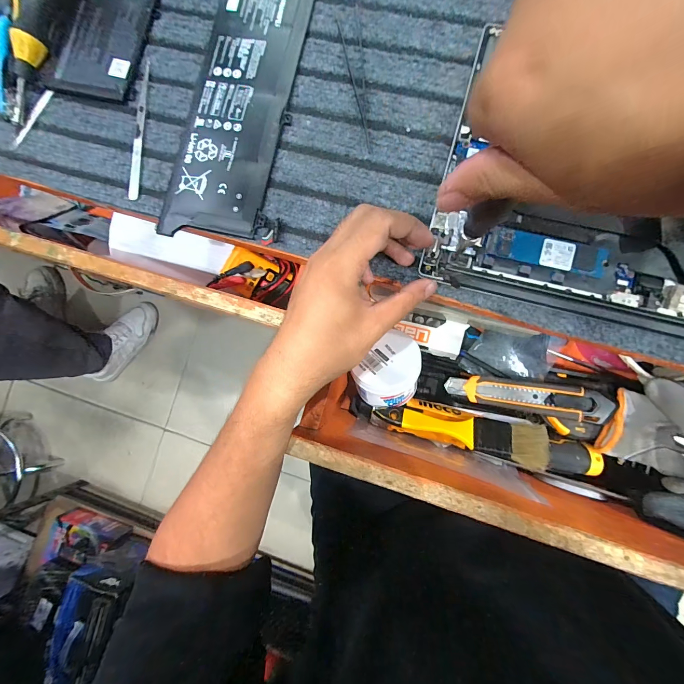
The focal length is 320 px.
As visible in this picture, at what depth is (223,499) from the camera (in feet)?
0.815

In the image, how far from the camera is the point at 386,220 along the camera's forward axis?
20.4cm

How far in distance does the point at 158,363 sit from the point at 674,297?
4.098 ft

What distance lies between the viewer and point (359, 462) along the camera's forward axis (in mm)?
266

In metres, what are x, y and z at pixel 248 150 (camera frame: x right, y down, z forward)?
(-0.082, -0.169, 0.285)

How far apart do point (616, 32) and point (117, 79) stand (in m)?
0.407

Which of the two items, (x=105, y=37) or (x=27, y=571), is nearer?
(x=105, y=37)

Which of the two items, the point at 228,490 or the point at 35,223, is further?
the point at 35,223

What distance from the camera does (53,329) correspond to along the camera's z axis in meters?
0.823

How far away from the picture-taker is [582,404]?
1.147ft

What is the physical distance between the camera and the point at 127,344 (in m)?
1.073

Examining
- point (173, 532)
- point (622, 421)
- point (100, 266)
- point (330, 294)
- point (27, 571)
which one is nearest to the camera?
point (330, 294)

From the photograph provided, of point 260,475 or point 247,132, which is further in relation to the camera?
point 247,132

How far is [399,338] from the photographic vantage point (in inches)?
14.29

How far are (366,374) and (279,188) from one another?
0.198 metres

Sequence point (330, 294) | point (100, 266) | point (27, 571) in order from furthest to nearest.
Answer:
point (27, 571) > point (100, 266) > point (330, 294)

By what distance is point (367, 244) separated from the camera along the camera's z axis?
20.3 centimetres

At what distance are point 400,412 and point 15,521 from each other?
143.7 cm

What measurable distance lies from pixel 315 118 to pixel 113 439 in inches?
49.12

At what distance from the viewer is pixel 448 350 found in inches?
14.93

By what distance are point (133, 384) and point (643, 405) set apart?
4.227 feet

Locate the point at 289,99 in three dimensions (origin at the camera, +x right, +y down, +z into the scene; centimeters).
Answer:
(-4.7, -21.7, 28.9)

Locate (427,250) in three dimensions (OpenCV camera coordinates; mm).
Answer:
(67, -71, 253)
